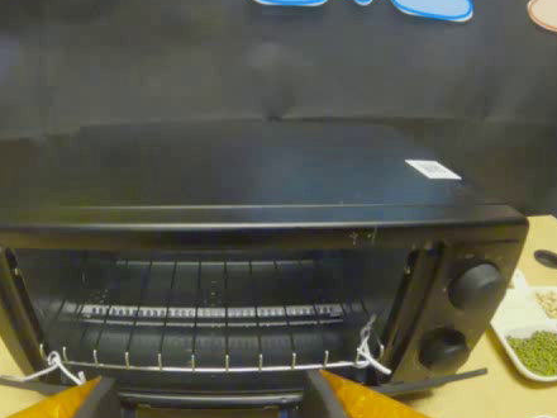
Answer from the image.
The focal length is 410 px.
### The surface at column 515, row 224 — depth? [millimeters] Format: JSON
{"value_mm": 223}

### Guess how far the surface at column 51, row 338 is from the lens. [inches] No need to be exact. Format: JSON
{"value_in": 10}

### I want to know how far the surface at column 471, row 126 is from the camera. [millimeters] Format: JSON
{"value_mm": 585}

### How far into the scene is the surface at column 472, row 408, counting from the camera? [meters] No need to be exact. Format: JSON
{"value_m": 0.29}

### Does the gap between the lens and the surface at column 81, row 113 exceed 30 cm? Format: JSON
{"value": true}

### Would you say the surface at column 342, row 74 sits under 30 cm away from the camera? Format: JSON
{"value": false}

